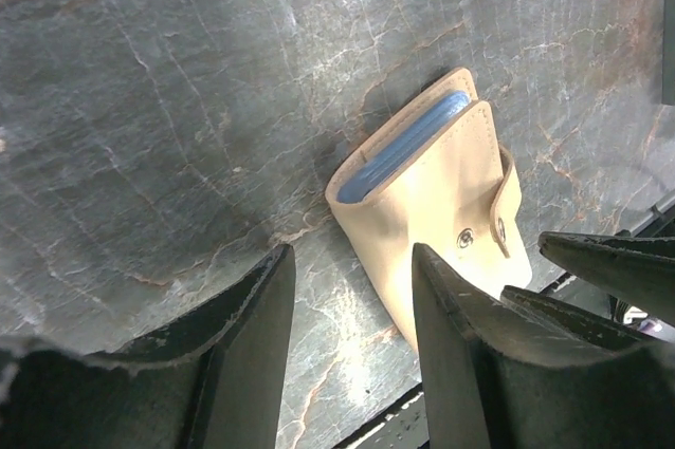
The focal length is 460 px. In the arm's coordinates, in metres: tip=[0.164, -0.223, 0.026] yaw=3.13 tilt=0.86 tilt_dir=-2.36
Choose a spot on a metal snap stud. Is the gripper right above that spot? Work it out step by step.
Metal snap stud: pixel (467, 237)
Going straight down, the gripper lands at: (315, 235)
Offset right in the image ≈ 0.058 m
Offset up in the image ≈ -0.008 m
Image right, in the arm's axes = (cos(yaw), sin(yaw)) = (cos(3.13), sin(3.13)) = (-1.000, 0.012)
Image up, in the arm's axes = (-sin(yaw), cos(yaw)) = (-0.012, -1.000)
Move = offset right × image right + offset up × image up = 0.058 × (-1.000, 0.012) + (-0.008) × (-0.012, -1.000) = (-0.058, 0.009) m
New position = tip + move = (0.164, -0.223) + (-0.058, 0.009) = (0.106, -0.214) m
Length of the move = √((-0.058)² + 0.009²) = 0.059 m
Lined up (within 0.02 m)? 0.059 ≥ 0.02, so no
